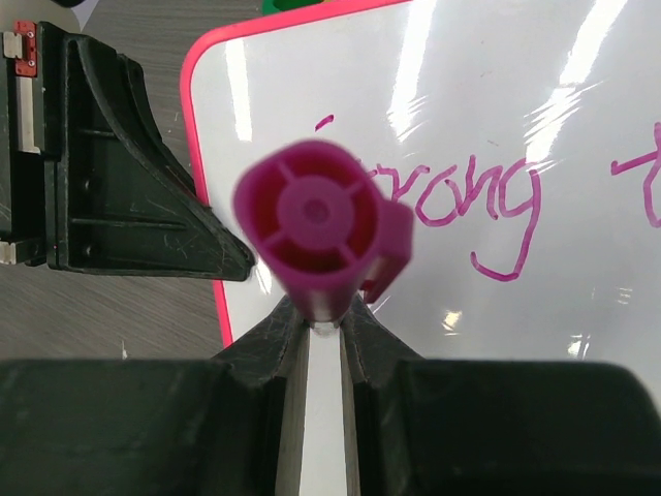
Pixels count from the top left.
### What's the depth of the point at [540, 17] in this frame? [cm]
about 13.5 cm

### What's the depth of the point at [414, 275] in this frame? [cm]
about 17.1 cm

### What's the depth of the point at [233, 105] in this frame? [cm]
about 17.9 cm

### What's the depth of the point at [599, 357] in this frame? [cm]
about 15.4 cm

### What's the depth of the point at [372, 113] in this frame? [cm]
about 16.0 cm

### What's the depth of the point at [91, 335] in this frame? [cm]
about 37.8 cm

